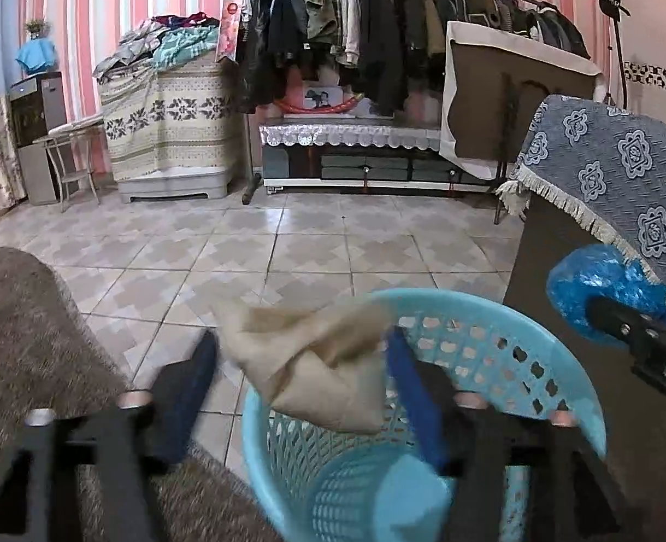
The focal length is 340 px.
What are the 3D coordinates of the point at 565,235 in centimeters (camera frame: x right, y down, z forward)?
(48.7, -6.4, 57.7)

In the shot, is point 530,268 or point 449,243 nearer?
point 530,268

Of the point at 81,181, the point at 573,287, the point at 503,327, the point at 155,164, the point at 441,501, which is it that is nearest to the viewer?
the point at 573,287

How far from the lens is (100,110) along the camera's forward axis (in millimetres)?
1854

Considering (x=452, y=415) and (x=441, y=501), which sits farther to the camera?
(x=441, y=501)

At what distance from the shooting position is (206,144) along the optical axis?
5.424 feet

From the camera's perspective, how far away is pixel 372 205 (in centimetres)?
181.1

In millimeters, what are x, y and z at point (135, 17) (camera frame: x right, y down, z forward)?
(-1320, -1733, 1519)

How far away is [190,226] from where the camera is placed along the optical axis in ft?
5.032

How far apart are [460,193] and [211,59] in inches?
64.73

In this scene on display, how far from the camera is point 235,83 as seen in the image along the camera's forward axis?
1.624 m

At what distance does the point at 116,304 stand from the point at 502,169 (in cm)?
190.0

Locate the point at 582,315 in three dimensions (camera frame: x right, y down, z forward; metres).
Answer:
(0.152, 0.029, 0.163)

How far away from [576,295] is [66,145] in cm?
278.5

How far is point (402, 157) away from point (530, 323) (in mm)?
1746

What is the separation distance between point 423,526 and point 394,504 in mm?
47

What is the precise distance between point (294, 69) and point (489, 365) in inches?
80.34

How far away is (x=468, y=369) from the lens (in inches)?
12.11

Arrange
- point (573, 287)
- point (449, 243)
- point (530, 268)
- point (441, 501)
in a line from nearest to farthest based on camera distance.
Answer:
point (573, 287) < point (441, 501) < point (530, 268) < point (449, 243)

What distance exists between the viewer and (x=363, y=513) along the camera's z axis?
0.318m

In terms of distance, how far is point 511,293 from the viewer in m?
0.825

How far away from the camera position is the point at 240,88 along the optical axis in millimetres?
1442
